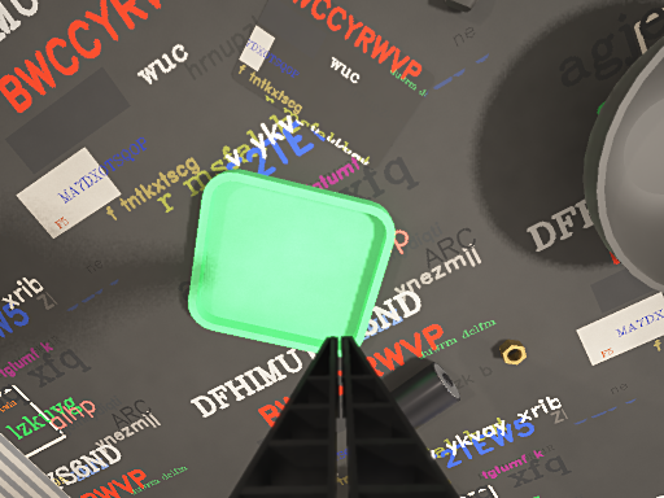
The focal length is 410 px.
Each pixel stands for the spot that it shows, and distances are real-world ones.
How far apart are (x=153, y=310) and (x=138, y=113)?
0.374 ft

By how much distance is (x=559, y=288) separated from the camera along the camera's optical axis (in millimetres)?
239

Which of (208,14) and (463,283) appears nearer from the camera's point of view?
(208,14)

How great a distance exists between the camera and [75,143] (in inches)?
8.51

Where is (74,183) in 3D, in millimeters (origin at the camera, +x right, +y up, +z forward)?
(-140, 36, 223)

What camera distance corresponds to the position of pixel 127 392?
0.270m

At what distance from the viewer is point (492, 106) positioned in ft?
0.676

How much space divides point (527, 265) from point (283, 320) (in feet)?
0.476

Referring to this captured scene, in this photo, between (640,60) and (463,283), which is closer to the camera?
(640,60)

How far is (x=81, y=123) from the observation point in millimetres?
213

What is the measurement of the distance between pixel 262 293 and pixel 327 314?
1.58 inches

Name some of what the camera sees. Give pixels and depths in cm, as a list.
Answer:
- card (332, 75): 20.2 cm
- battery (426, 394): 23.8 cm
- tray (287, 261): 23.3 cm
- nut (514, 357): 25.2 cm

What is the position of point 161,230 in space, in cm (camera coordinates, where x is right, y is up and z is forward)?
(-9.6, 1.1, 23.2)

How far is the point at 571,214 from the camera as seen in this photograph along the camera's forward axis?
22.4 cm

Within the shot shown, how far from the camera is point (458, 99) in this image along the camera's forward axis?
8.07 inches

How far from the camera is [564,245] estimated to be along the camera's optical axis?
0.755 ft

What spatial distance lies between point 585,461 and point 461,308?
152 mm

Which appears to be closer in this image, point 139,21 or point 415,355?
point 139,21
